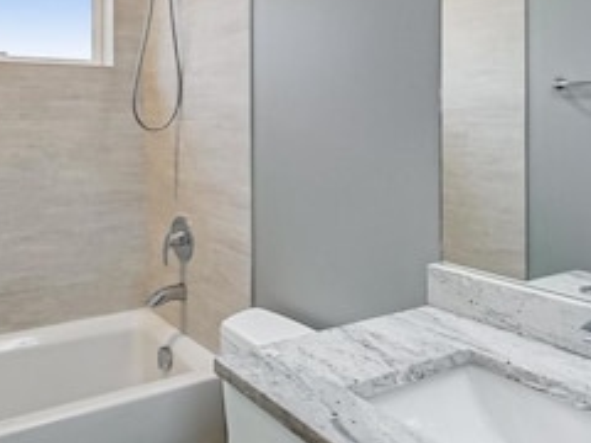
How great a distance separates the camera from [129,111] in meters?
2.60

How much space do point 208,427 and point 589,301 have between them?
1.32 metres

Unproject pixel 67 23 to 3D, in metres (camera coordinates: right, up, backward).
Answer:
(-1.04, 0.89, -2.53)

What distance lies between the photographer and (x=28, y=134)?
91.7 inches

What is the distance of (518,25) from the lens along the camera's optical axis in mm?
1301

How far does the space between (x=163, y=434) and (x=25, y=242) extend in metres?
1.01

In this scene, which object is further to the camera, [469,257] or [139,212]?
[139,212]

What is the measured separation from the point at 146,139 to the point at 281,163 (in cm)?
97

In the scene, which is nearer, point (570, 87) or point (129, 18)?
point (570, 87)

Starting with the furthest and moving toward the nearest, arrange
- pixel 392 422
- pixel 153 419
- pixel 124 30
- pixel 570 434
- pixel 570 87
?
pixel 124 30 → pixel 153 419 → pixel 570 87 → pixel 570 434 → pixel 392 422

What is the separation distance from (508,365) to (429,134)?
2.01ft

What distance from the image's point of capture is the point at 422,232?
1.53 metres

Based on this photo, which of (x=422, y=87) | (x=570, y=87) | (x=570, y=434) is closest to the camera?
(x=570, y=434)

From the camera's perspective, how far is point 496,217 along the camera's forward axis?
137cm

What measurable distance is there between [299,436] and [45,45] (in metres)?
2.20

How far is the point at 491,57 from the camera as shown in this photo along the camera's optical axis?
4.44 ft

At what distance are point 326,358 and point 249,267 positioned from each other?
105cm

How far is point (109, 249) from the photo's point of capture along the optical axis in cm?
260

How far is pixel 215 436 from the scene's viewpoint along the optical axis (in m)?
2.07

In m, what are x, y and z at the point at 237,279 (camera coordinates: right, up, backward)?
(-0.23, -0.20, -2.16)

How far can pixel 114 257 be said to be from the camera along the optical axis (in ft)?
8.60

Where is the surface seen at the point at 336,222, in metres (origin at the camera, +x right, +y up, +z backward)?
(0.10, 0.00, -1.77)
